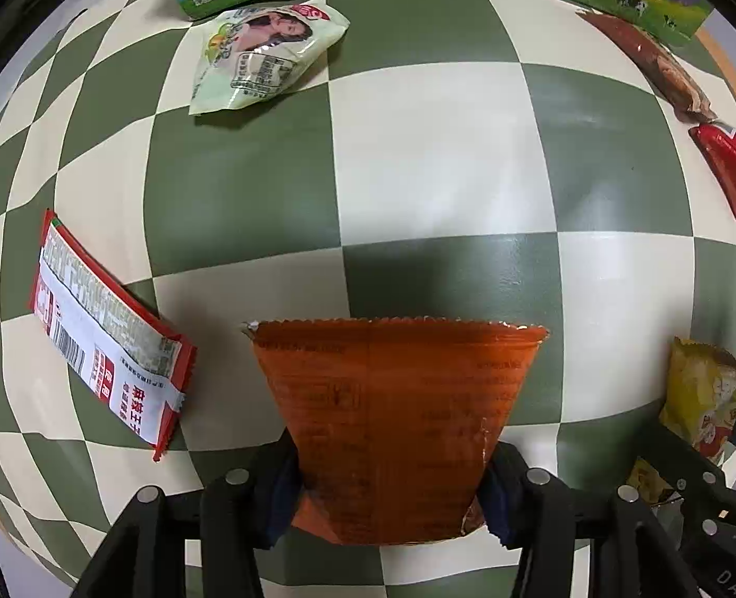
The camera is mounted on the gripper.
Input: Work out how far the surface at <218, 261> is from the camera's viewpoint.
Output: 118 millimeters.
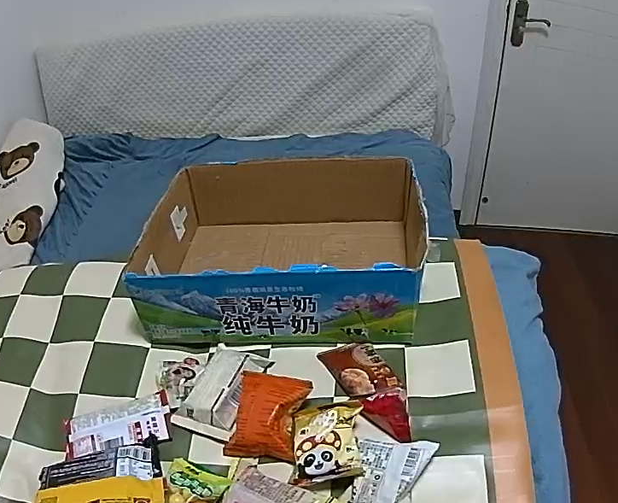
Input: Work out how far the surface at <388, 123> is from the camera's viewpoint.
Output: 1887 millimeters.
